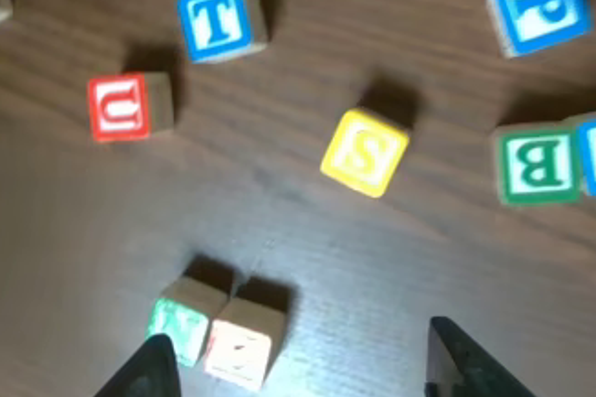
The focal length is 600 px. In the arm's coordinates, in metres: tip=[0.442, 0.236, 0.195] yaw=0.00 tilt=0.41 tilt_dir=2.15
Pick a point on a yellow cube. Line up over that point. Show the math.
Yellow cube: at (361, 160)
Going straight down, the gripper lands at: (384, 195)
Offset right in the image ≈ -0.008 m
Offset up in the image ≈ 0.019 m
Image right, in the arm's axes = (cos(yaw), sin(yaw)) = (cos(0.00), sin(0.00)) = (1.000, 0.000)
Image up, in the arm's axes = (-sin(yaw), cos(yaw)) = (0.000, 1.000)
Move = offset right * image right + offset up * image up = -0.008 * (1.000, 0.000) + 0.019 * (0.000, 1.000) = (-0.008, 0.019) m
Target = tip + move = (0.442, 0.236) + (-0.008, 0.019) = (0.434, 0.255) m
Distance to move = sqrt((-0.008)^2 + 0.019^2) = 0.021 m
Lined up already (within 0.02 m)? 0.021 >= 0.02, so no
